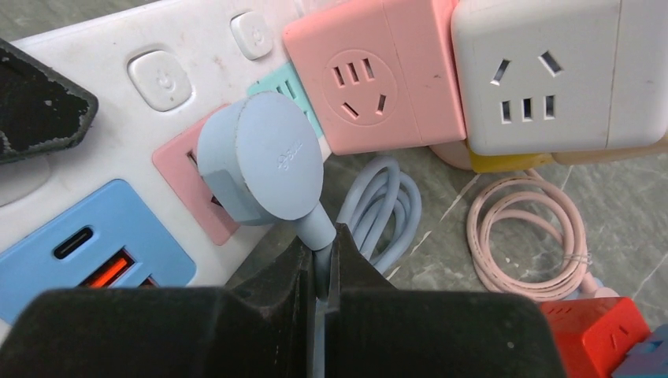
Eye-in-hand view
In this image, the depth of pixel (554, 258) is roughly 0.313 meters.
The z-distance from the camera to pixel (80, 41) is 0.079 meters.
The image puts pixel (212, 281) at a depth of 0.109 meters.
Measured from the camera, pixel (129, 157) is 0.087 meters away.
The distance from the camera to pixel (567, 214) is 0.285 meters.
